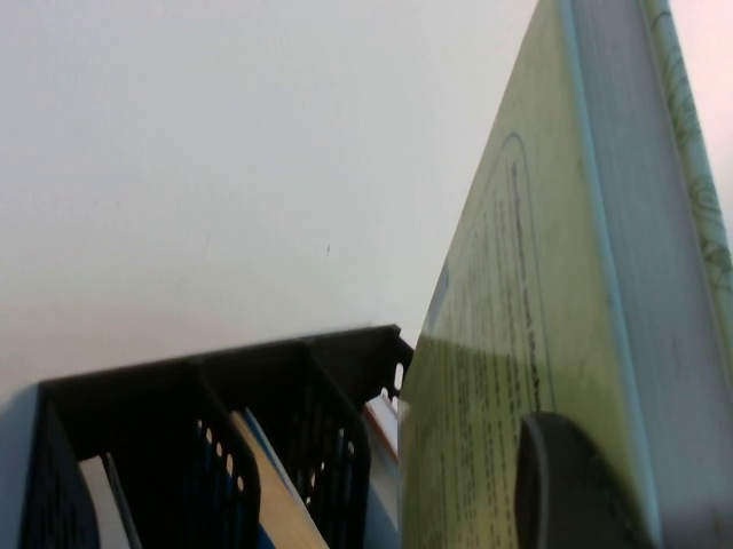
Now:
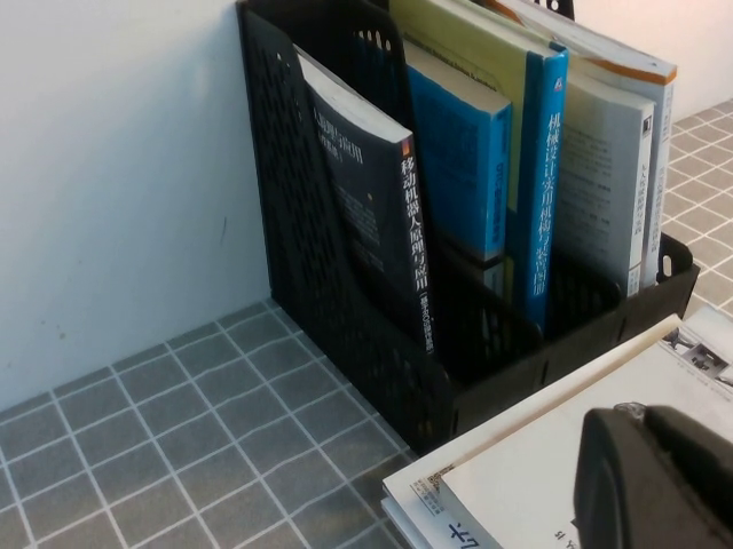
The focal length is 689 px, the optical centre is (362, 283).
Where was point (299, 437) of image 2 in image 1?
out of view
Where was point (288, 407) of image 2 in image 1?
out of view
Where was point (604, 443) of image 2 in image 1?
on the gripper
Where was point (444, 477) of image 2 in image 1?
out of view
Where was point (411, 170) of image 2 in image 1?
out of view
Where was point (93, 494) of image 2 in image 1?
out of view
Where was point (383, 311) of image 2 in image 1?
out of view
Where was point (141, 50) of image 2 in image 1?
out of view
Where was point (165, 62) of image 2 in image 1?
out of view
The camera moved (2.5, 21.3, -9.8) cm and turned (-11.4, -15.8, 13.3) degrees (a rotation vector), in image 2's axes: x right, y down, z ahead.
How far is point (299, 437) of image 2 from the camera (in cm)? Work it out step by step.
Match in image 1: out of view, so can't triangulate
Depth ~ 55.5 cm
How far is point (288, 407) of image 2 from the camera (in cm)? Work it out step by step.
Match in image 1: out of view, so can't triangulate
Depth ~ 58.1 cm
